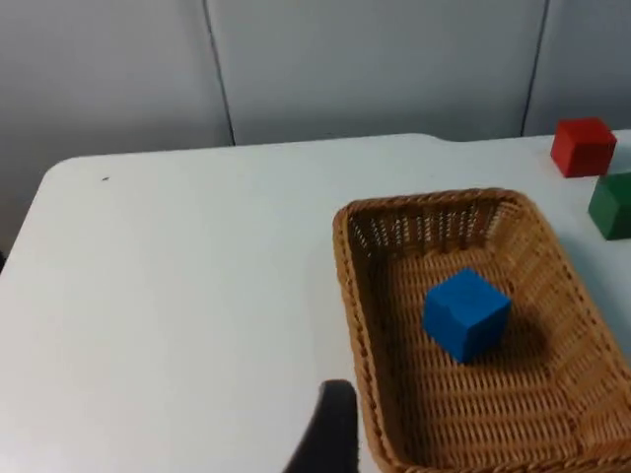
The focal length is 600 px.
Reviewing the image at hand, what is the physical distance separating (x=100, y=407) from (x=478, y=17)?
604mm

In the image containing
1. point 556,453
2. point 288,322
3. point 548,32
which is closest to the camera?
point 556,453

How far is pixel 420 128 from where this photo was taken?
33.35 inches

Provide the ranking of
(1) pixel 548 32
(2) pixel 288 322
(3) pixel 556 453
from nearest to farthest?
1. (3) pixel 556 453
2. (2) pixel 288 322
3. (1) pixel 548 32

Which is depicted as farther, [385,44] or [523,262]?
[385,44]

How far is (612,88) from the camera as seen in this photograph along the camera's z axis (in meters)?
0.807

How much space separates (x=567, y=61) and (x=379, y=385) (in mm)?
545

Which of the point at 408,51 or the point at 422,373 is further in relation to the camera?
the point at 408,51

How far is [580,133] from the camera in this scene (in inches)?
27.27

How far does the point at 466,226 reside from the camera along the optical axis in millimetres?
609

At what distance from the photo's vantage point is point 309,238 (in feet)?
2.164

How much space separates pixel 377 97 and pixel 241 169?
0.692 feet

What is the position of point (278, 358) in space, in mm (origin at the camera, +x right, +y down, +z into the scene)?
(-37, 100, 545)

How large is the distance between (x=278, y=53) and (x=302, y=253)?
283mm

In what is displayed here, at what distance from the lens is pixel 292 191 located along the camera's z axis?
72.3cm

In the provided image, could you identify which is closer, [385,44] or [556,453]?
[556,453]

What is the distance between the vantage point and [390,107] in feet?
2.705

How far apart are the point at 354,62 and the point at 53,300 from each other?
457 millimetres

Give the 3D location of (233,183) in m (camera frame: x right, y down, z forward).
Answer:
(-0.105, -0.078, 0.741)

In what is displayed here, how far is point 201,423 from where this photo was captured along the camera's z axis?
0.501 metres

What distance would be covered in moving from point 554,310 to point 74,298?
1.500 feet

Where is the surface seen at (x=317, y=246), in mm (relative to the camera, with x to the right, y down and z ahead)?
(-1, -1, 650)

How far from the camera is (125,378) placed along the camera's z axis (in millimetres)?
538
